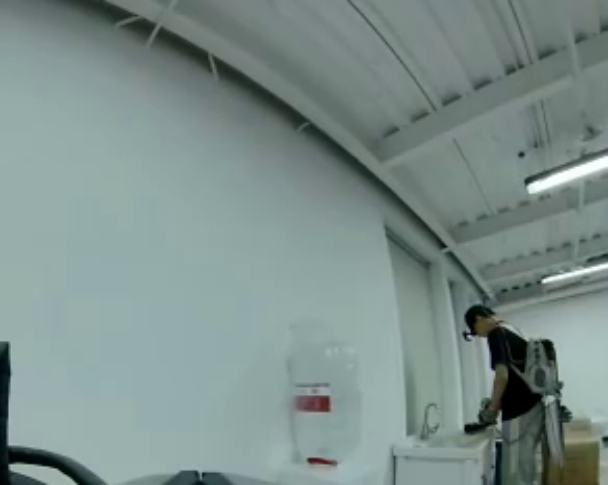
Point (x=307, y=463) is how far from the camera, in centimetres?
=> Approximately 102.7cm.
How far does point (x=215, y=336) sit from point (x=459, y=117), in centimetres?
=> Approximately 208.2cm.
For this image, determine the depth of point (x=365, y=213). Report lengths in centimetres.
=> Approximately 240.0cm.
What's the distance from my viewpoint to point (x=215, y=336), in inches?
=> Approximately 40.2in.
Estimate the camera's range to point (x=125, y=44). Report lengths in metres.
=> Approximately 1.244m.
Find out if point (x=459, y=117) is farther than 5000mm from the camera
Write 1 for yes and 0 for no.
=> 0
